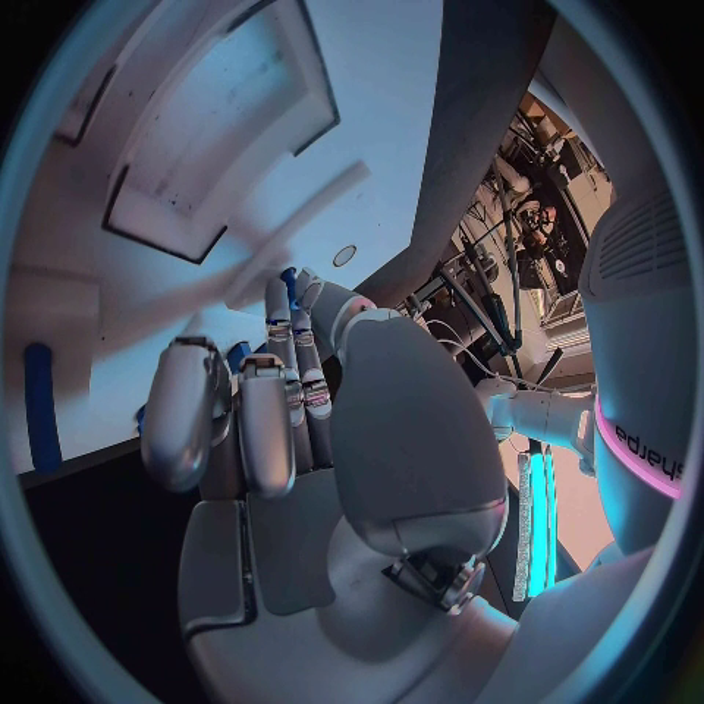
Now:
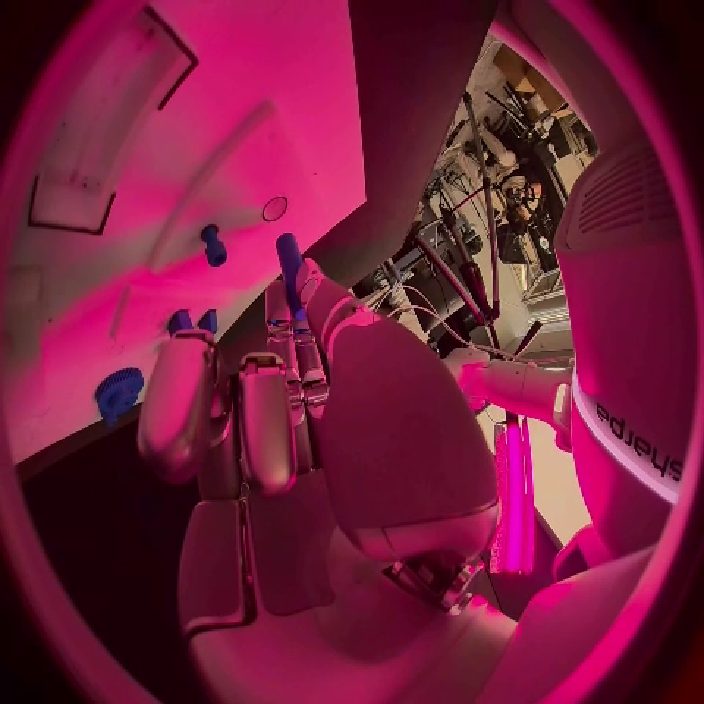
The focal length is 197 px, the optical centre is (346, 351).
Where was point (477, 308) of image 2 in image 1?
[499, 338]
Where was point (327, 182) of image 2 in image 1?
[385, 230]
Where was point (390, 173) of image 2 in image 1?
[432, 219]
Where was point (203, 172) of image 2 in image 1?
[295, 216]
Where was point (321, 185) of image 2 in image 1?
[380, 233]
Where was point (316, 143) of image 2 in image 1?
[385, 197]
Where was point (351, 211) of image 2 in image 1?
[396, 254]
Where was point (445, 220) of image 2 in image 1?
[466, 253]
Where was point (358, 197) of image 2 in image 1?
[405, 242]
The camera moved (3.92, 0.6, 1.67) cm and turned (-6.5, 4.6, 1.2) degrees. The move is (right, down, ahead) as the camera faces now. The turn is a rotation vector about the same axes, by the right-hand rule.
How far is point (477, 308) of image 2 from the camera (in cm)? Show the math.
Match in image 1: (499, 338)
Lens distortion: too large to triangulate
Depth by eye ≈ 57.6 cm
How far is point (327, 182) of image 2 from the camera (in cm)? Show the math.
Match in image 1: (385, 230)
Lens distortion: too large to triangulate
Depth by eye ≈ 15.3 cm
